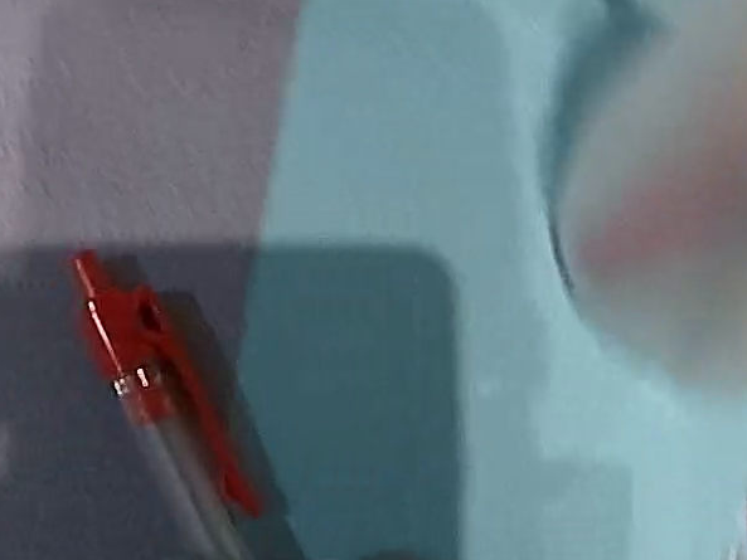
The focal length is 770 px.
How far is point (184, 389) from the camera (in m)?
0.124
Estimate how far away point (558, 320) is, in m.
0.132
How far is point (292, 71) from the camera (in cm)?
13.4
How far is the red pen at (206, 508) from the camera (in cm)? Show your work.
Real size ≈ 1.3 cm
Edge pixels: (178, 523), (251, 486)
Apparent size = √((251 - 178)² + (523 - 486)²) = 82 px
Distance = focal length × real size / apparent size = 770 × 1.3 / 82 = 12.2 cm
